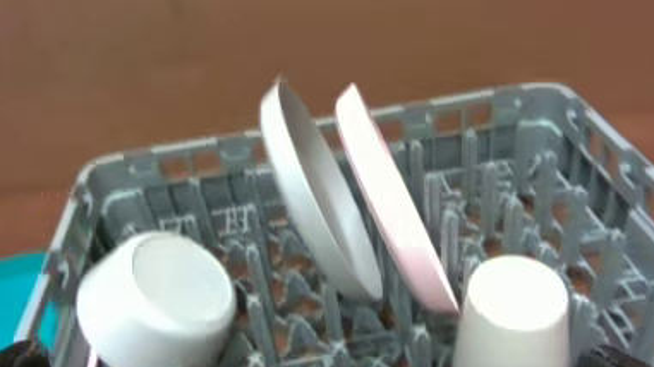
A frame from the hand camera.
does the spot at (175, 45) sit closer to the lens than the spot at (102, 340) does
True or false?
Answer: false
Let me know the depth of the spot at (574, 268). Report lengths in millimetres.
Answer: 466 mm
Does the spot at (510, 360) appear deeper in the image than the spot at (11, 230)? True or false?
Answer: false
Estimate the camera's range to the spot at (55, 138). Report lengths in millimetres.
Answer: 667 mm
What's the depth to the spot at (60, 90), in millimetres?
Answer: 633 mm
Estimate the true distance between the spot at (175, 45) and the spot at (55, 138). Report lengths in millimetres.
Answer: 198 mm
